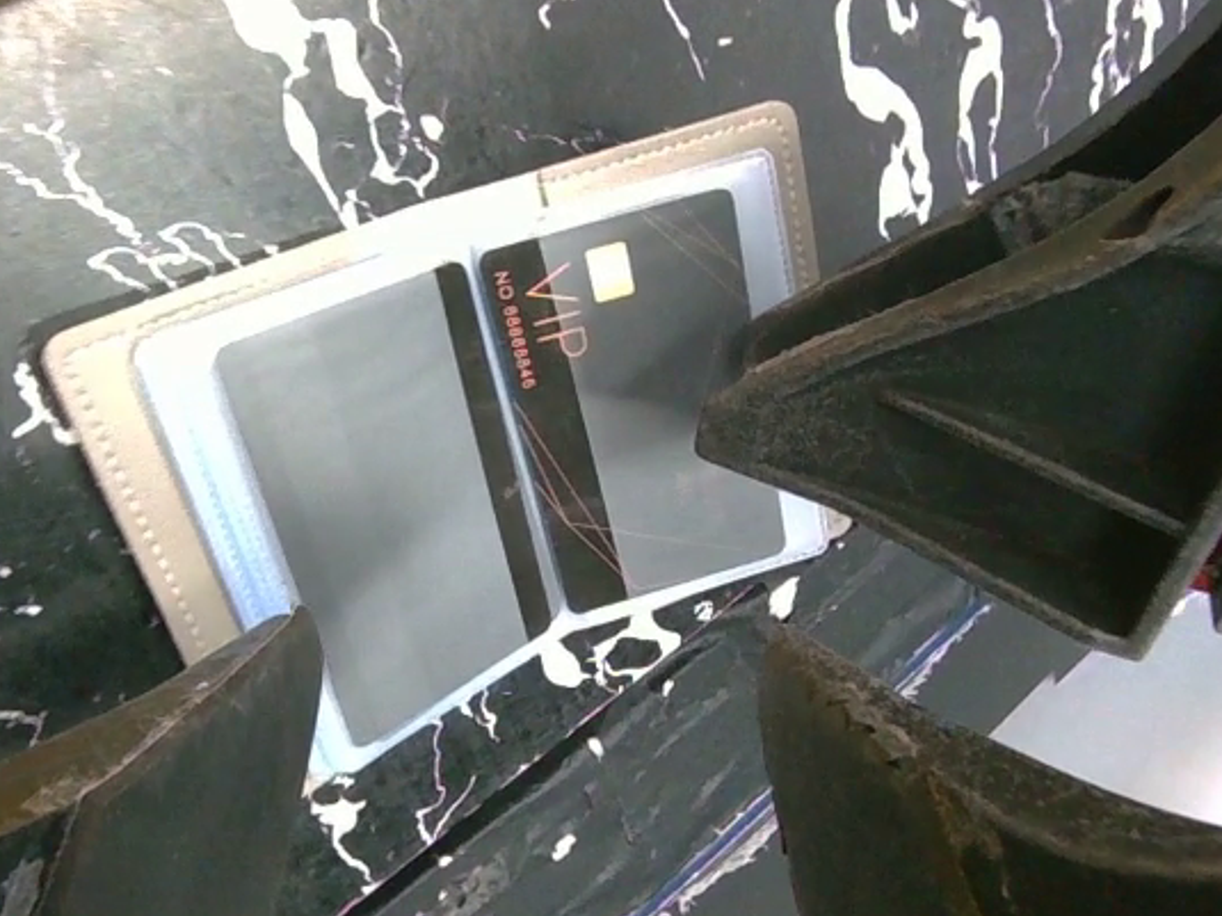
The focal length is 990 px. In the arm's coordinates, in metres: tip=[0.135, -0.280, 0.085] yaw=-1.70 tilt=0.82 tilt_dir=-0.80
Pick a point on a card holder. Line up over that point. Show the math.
Card holder: at (384, 419)
Spot straight below the gripper: (373, 548)
Gap right in the image ≈ 0.003 m
Gap up in the image ≈ 0.026 m
Image right, in the arm's axes = (cos(yaw), sin(yaw)) = (cos(-1.70), sin(-1.70)) = (-0.129, -0.992)
Image up, in the arm's axes = (-sin(yaw), cos(yaw)) = (0.992, -0.129)
Move = gap right × image right + gap up × image up = 0.003 × (-0.129, -0.992) + 0.026 × (0.992, -0.129) = (0.025, -0.006) m
Target = tip + move = (0.135, -0.280) + (0.025, -0.006) = (0.160, -0.286) m
Distance to move = √(0.025² + (-0.006)²) = 0.026 m
Lined up already (within 0.02 m)? 0.026 ≥ 0.02, so no
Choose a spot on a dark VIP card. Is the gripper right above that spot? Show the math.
Dark VIP card: at (622, 307)
Spot straight below the gripper: (373, 548)
Gap right in the image ≈ 0.057 m
Gap up in the image ≈ 0.045 m
Image right, in the arm's axes = (cos(yaw), sin(yaw)) = (cos(-1.70), sin(-1.70)) = (-0.129, -0.992)
Image up, in the arm's axes = (-sin(yaw), cos(yaw)) = (0.992, -0.129)
Move = gap right × image right + gap up × image up = 0.057 × (-0.129, -0.992) + 0.045 × (0.992, -0.129) = (0.037, -0.062) m
Target = tip + move = (0.135, -0.280) + (0.037, -0.062) = (0.172, -0.342) m
Distance to move = √(0.037² + (-0.062)²) = 0.072 m
Lined up (within 0.02 m)? 0.072 ≥ 0.02, so no
